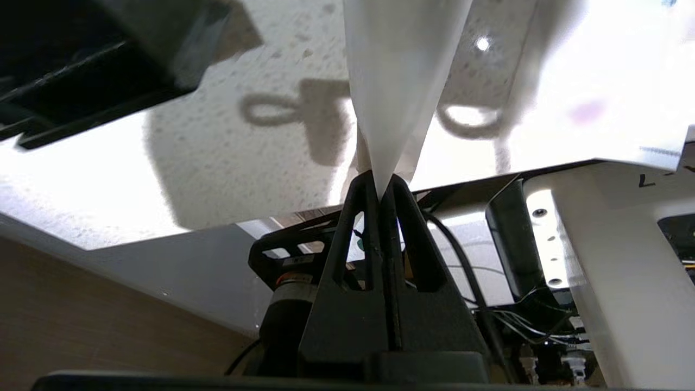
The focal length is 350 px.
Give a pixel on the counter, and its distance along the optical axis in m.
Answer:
(228, 152), 0.199 m

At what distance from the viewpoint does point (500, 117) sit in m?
0.158

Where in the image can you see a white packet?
[399,81]

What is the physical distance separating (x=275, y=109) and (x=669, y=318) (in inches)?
8.61

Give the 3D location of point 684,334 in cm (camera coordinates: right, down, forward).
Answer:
(16.0, 6.4, 16.5)

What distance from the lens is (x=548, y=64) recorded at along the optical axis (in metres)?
0.132

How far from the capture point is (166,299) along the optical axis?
4.402 feet

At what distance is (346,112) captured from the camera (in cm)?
16.6

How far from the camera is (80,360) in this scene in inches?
43.19

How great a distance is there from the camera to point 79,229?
0.309 metres

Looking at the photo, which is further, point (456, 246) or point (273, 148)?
point (456, 246)

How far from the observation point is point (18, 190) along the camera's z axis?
260 mm

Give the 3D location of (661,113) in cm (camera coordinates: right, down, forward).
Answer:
(12.0, -3.2, 13.3)

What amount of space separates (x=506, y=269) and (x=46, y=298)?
1302mm

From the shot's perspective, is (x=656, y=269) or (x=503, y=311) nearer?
(x=656, y=269)

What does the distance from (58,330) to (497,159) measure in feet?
4.486

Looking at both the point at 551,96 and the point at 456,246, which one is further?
the point at 456,246

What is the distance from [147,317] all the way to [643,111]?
1.516 metres

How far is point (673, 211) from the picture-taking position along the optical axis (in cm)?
21.4
